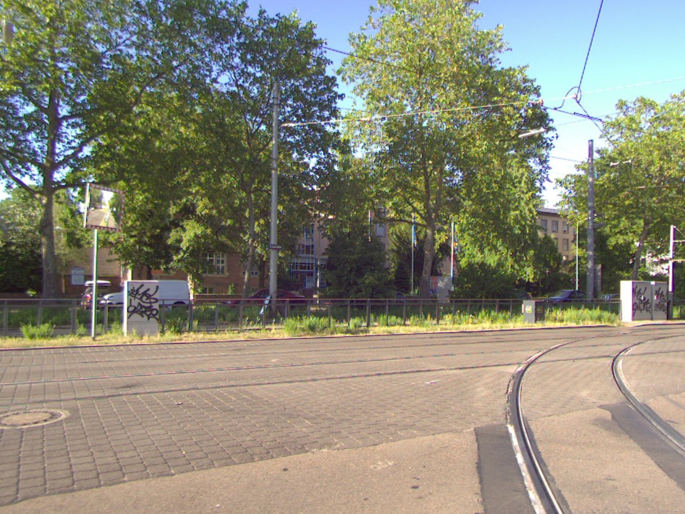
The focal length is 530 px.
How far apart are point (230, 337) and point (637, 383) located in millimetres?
8185

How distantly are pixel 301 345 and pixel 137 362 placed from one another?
342cm

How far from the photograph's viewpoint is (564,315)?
1953cm

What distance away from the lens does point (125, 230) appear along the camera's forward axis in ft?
118

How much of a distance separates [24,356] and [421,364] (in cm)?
661

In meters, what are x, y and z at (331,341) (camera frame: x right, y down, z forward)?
(-0.25, 1.82, 11.78)

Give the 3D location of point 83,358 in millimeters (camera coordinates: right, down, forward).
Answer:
(-4345, 1630, 8693)

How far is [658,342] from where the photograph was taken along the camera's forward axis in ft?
41.5

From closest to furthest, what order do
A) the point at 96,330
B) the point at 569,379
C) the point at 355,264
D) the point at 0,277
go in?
the point at 569,379 → the point at 96,330 → the point at 355,264 → the point at 0,277

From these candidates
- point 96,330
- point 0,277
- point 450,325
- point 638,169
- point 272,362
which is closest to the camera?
point 272,362

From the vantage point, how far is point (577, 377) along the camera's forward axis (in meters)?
7.77

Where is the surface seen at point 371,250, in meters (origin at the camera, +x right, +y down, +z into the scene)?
(1.54, -0.34, 27.98)

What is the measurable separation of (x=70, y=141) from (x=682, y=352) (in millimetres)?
24988

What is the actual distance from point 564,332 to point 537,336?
1906mm

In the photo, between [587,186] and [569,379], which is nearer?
[569,379]

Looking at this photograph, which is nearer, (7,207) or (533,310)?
(533,310)

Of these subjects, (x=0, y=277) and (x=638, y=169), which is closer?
(x=0, y=277)

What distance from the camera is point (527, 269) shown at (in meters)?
58.0

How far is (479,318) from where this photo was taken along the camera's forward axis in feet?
57.7

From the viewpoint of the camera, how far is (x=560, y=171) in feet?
145

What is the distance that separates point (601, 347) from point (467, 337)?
2.89m

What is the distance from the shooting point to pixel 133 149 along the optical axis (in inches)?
1057

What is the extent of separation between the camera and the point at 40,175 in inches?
867
